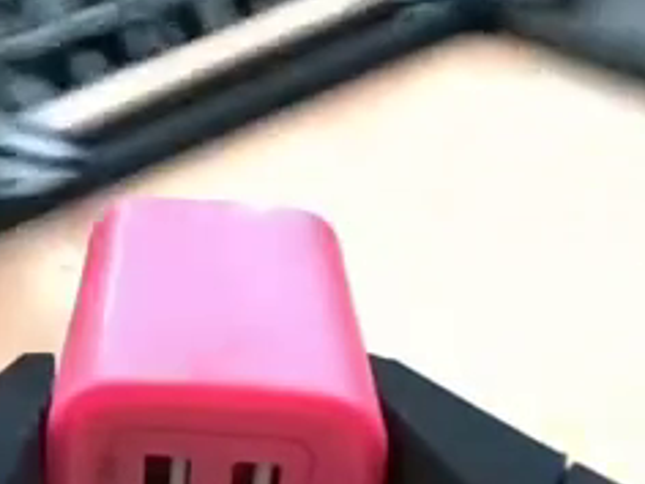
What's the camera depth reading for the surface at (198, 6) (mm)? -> 2288 mm
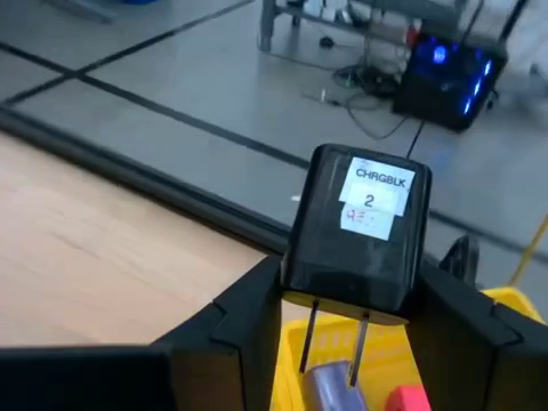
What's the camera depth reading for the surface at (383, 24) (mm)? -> 2627 mm
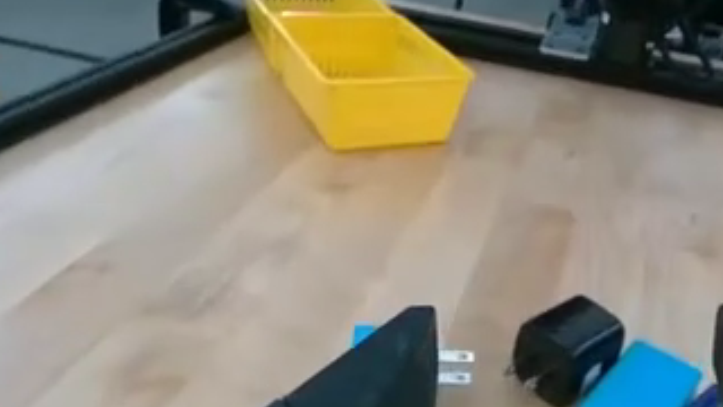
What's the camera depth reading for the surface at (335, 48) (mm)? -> 629 mm
